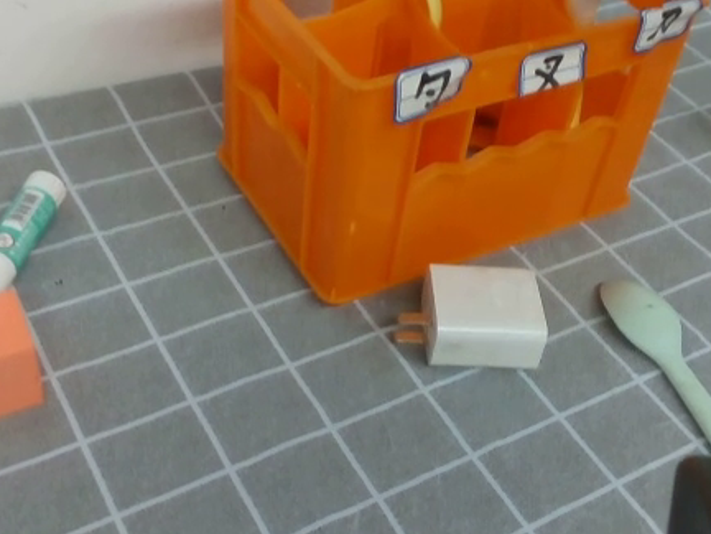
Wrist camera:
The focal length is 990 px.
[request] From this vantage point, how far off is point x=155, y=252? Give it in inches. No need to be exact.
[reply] 20 in
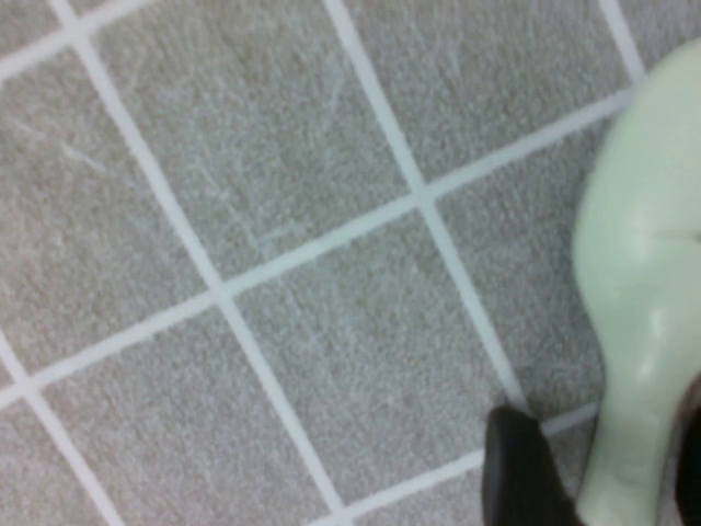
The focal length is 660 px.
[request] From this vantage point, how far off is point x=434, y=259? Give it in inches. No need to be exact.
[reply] 5 in
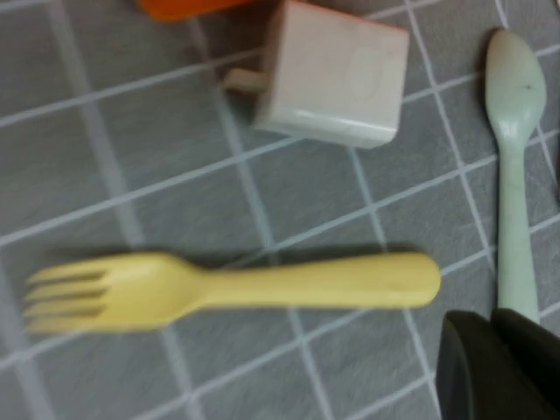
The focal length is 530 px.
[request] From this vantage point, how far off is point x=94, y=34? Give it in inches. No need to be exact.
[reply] 9 in
